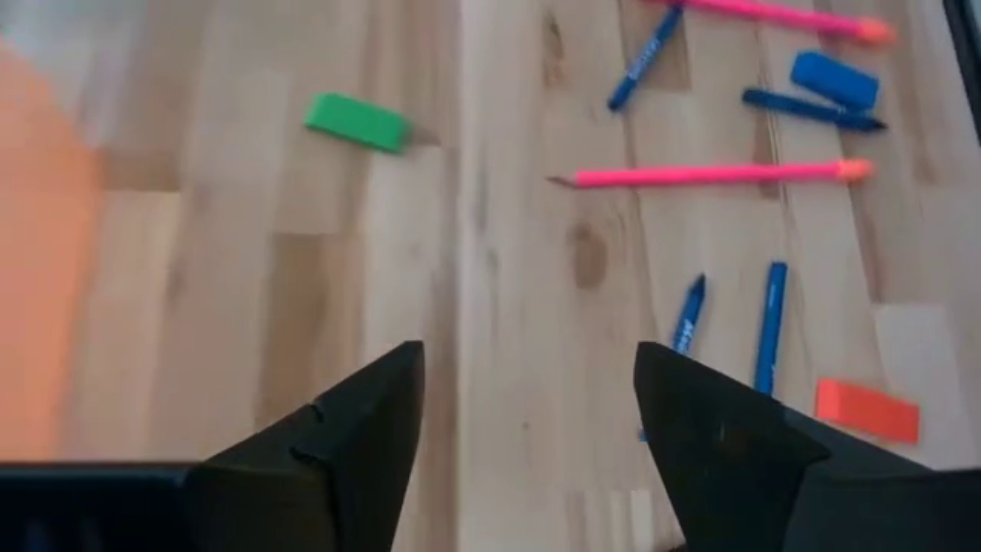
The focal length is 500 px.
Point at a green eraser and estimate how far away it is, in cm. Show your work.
Pixel: (356, 121)
Endpoints: (311, 106), (406, 136)
Apparent span = √((406 - 311)² + (136 - 106)²) = 100 px
Physical span ≈ 5.1 cm
Distance = focal length · physical span / apparent span = 500 · 5.1 / 100 = 25.5 cm
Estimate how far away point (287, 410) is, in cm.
21.7
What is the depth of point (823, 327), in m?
0.257
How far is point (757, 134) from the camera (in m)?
0.282
